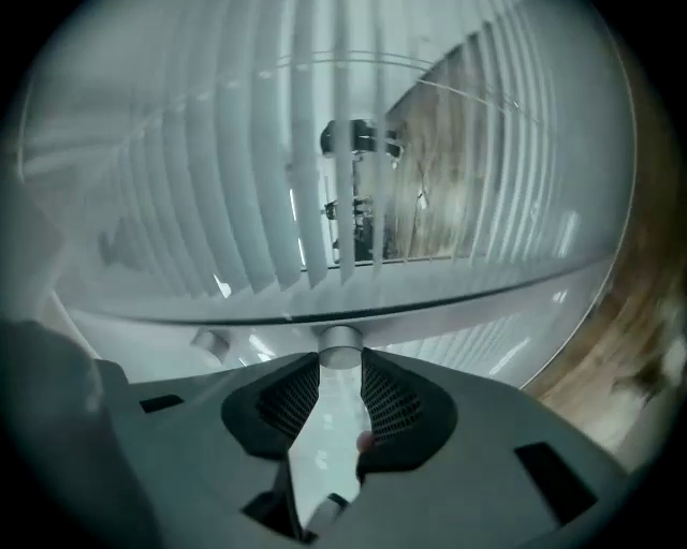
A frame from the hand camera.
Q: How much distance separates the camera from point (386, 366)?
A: Around 3.1 inches.
